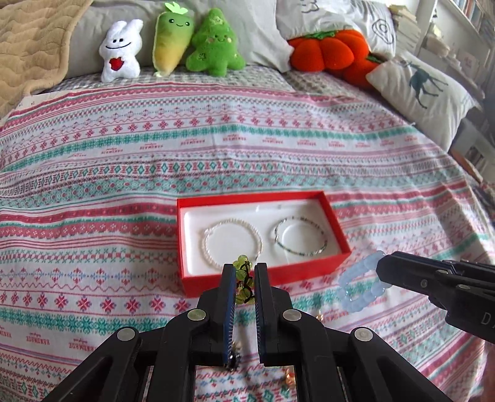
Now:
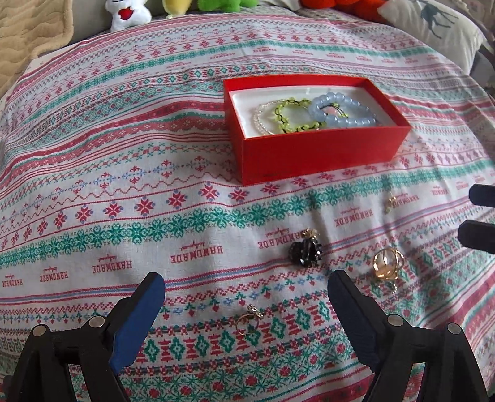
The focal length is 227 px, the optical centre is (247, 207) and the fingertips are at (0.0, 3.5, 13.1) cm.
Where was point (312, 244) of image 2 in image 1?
[234, 355]
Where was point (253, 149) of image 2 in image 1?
[191, 285]
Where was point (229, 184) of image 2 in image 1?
[175, 295]
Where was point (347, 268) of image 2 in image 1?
[263, 373]
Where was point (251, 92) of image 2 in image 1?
[202, 210]
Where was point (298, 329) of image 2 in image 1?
out of view
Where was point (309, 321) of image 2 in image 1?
out of view
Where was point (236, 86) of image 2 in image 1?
[189, 203]
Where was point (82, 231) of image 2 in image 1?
[60, 316]
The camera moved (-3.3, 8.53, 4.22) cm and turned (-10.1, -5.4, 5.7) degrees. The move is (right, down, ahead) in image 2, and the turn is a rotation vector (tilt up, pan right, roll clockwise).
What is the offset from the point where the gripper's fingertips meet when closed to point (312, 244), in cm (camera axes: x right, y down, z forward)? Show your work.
Same point in image 1: (234, 355)
Lens distortion: too large to triangulate
Depth ≈ 17.6 cm
Right of the camera ≈ 5.2 cm
Down from the camera ≈ 3.0 cm
From the fingertips = (right, down, depth) - fingertips = (5.2, 3.0, 17.6) - (0.0, 3.5, 13.1) = (5.2, -0.5, 4.5) cm
Would closing now pinch that exact spot? no
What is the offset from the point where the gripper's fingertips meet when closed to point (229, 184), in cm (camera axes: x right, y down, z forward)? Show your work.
Same point in image 1: (175, 295)
Lens distortion: too large to triangulate
Depth ≈ 21.1 cm
Right of the camera = (x - centre x) * depth / focal length = (229 - 247) * 21.1 / 227 = -1.7 cm
Down from the camera = (y - centre y) * depth / focal length = (184 - 207) * 21.1 / 227 = -2.1 cm
From the fingertips = (right, down, depth) - fingertips = (-1.7, -2.1, 21.1) - (0.0, 3.5, 13.1) = (-1.7, -5.6, 8.0) cm
Would closing now pinch that exact spot? no
